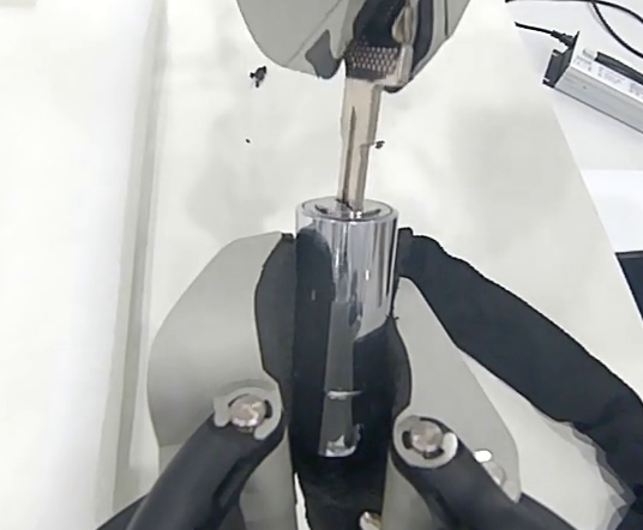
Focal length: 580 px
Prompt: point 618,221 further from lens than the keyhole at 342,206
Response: Yes

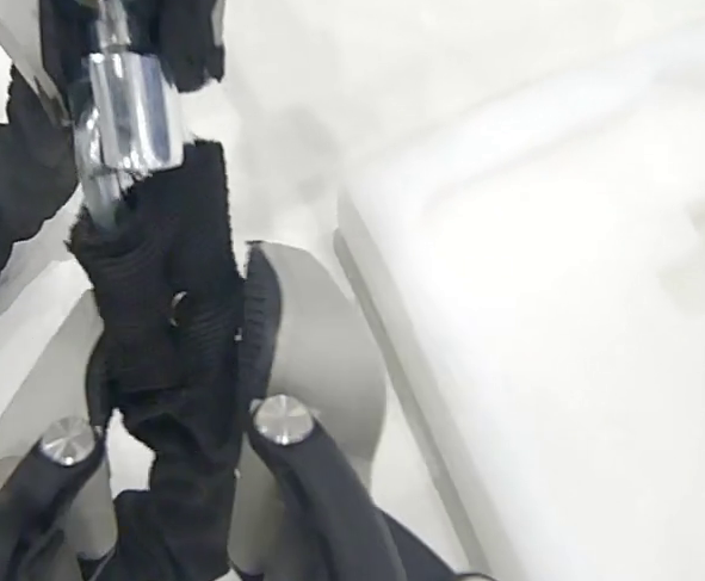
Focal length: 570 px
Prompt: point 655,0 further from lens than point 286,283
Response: Yes

